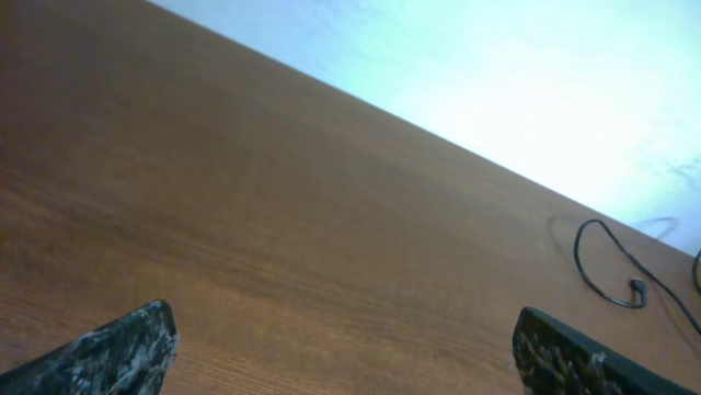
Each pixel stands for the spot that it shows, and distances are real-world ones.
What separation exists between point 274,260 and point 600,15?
1.832ft

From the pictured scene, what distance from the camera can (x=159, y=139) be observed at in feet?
1.16

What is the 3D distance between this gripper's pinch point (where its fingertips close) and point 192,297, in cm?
20.2

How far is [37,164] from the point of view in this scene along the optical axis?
281mm

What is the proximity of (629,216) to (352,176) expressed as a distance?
24.27 inches

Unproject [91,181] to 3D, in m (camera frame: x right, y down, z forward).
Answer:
(-0.214, -0.014, 0.289)

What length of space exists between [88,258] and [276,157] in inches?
8.28

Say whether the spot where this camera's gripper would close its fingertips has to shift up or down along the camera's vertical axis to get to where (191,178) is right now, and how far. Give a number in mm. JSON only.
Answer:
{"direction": "up", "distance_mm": 52}

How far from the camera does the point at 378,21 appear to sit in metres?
0.54

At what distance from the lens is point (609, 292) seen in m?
0.51

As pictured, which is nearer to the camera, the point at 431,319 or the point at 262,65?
the point at 431,319

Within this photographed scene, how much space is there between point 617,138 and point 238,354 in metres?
0.68

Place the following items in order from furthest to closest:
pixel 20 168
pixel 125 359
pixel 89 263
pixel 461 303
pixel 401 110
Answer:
pixel 401 110 > pixel 461 303 > pixel 20 168 > pixel 89 263 > pixel 125 359

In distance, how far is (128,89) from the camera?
38.8cm

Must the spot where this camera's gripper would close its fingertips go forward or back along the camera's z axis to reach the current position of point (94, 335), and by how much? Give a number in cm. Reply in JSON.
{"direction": "back", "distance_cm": 2.6}

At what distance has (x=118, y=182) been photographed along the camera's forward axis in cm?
30.0

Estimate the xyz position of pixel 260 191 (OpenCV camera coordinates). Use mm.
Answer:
(-93, -7, 361)

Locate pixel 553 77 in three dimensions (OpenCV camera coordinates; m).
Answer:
(0.321, -0.191, 0.559)

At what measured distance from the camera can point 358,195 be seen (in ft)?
1.38

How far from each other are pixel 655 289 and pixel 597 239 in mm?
109

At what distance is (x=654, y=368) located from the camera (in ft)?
1.39

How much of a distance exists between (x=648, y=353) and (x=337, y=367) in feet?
1.40

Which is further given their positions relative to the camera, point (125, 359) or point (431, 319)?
point (431, 319)

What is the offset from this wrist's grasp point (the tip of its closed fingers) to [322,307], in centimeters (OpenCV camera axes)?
(-2.3, 5.7, 20.1)

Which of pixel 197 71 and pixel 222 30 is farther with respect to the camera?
pixel 222 30

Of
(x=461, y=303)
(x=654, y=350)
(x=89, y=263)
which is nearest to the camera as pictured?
(x=89, y=263)

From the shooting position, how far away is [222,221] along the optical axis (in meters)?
0.32
